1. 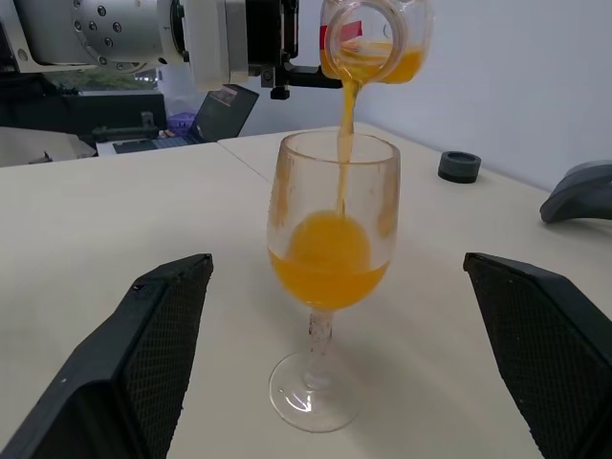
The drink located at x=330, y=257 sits 7.0 in from the camera.
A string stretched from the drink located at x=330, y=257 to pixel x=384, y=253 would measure 1.3 in.
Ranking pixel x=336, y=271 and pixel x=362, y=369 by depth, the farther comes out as pixel x=362, y=369.
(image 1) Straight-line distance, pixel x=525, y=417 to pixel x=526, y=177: 25.3 in.
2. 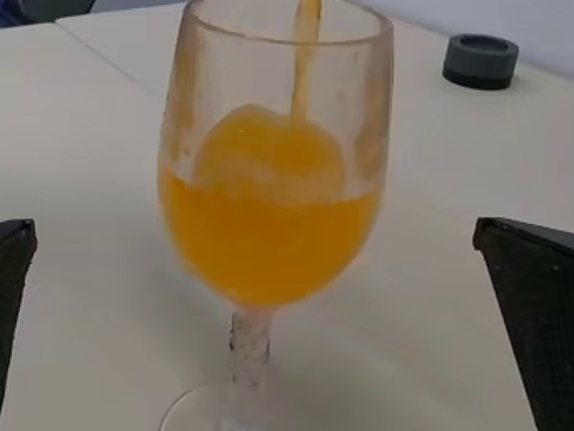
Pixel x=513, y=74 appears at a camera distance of 26.0 in.
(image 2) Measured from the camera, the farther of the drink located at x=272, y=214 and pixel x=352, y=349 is pixel x=352, y=349.
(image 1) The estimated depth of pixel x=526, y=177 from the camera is 24.3 in.
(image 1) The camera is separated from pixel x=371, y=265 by 7.3 in.
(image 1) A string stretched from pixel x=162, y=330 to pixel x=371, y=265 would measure 5.1 in.
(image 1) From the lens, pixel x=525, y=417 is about 3.0 in away.
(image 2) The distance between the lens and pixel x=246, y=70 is 6.6 in.
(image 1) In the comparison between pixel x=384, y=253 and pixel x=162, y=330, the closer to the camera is pixel x=162, y=330.
